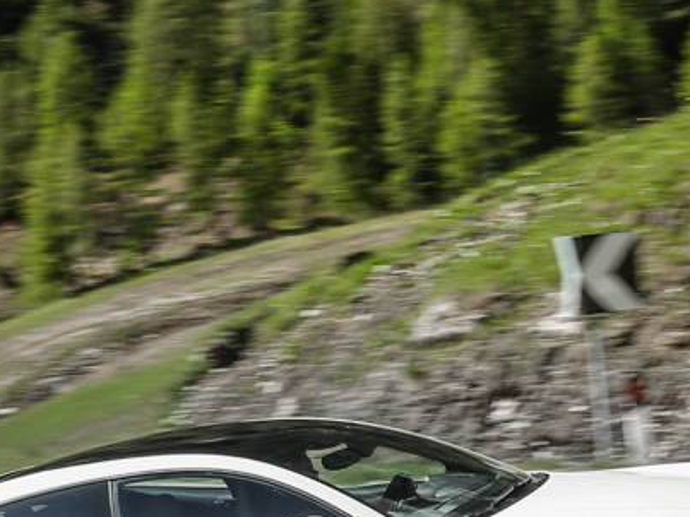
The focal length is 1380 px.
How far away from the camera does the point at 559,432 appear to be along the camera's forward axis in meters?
11.3

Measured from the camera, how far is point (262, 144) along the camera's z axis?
41.3m

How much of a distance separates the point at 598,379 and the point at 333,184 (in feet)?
99.0

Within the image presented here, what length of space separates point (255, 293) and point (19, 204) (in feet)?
104

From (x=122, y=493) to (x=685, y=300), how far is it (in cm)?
772

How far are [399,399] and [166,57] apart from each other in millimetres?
40266

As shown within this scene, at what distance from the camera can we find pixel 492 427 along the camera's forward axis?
11637 millimetres

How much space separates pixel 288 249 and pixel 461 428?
45.7ft

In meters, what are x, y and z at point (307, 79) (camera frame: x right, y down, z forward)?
(-1.26, -5.97, 47.14)

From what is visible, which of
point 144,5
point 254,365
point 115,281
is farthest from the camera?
point 144,5

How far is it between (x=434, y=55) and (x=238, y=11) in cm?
1301

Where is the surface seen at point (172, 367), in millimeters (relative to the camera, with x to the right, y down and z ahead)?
(-1917, 1209, 15300)

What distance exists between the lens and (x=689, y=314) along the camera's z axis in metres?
12.1

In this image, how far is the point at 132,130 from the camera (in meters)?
46.8

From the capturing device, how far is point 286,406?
1329 cm

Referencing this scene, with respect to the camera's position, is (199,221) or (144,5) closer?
(199,221)

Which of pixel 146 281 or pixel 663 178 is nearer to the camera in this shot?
pixel 663 178

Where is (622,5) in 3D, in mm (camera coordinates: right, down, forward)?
(9268, -8384, 46827)

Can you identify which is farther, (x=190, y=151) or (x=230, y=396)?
(x=190, y=151)

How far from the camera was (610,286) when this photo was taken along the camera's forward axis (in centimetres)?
927

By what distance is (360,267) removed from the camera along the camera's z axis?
1525cm

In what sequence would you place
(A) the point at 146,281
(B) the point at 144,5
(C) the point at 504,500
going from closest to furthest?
1. (C) the point at 504,500
2. (A) the point at 146,281
3. (B) the point at 144,5

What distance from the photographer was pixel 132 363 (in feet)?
57.3
